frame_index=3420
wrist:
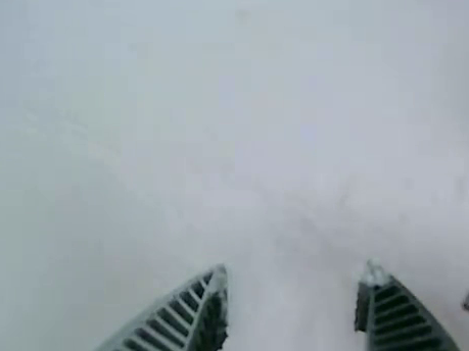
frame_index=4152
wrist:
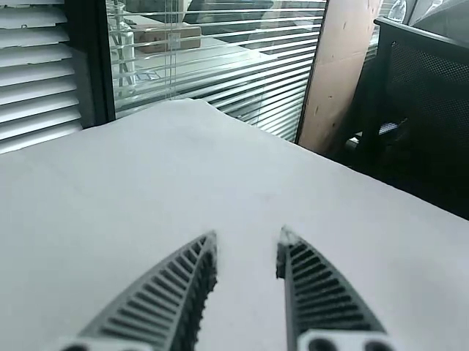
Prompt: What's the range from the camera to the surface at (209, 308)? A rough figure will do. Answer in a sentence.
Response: The surface at (209, 308) sits 0.26 metres from the camera.

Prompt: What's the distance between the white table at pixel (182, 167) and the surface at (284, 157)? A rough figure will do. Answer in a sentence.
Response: A straight line from the white table at pixel (182, 167) to the surface at (284, 157) would be 0.14 metres long.

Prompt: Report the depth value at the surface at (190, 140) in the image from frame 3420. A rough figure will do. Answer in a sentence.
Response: From the look of it, the surface at (190, 140) in the image from frame 3420 is 0.26 metres from the camera.

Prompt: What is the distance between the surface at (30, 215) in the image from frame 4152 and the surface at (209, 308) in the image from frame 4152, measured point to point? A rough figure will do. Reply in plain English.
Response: Straight-line distance, the surface at (30, 215) in the image from frame 4152 to the surface at (209, 308) in the image from frame 4152: 0.18 metres.

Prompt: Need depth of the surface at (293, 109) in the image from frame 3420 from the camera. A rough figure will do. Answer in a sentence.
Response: Measured from the camera, the surface at (293, 109) in the image from frame 3420 is 0.26 metres away.

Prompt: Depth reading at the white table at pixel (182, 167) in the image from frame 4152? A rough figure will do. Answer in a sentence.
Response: The z-distance from the camera to the white table at pixel (182, 167) in the image from frame 4152 is 0.39 metres.

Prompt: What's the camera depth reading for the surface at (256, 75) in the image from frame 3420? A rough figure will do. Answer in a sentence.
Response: Measured from the camera, the surface at (256, 75) in the image from frame 3420 is 0.28 metres away.

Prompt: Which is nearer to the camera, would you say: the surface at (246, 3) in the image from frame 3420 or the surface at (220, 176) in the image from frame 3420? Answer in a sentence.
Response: When the surface at (246, 3) in the image from frame 3420 and the surface at (220, 176) in the image from frame 3420 are compared by distance to the camera, the closer is the surface at (220, 176) in the image from frame 3420.

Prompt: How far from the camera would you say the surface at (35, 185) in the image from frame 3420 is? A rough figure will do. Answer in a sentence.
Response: The surface at (35, 185) in the image from frame 3420 is at a depth of 0.25 metres.

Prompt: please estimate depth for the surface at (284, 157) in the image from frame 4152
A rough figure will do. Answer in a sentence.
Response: The depth of the surface at (284, 157) in the image from frame 4152 is 0.45 metres.

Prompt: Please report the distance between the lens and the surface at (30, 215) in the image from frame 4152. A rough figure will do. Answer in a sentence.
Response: Relative to the camera, the surface at (30, 215) in the image from frame 4152 sits at a depth of 0.30 metres.

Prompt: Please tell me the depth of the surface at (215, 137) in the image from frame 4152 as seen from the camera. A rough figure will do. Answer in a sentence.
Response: The distance between the lens and the surface at (215, 137) in the image from frame 4152 is 0.46 metres.

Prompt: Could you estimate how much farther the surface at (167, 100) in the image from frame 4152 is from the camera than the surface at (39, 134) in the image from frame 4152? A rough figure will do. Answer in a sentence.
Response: Along the depth axis, the surface at (167, 100) in the image from frame 4152 lies beyond the surface at (39, 134) in the image from frame 4152 by 0.16 metres.

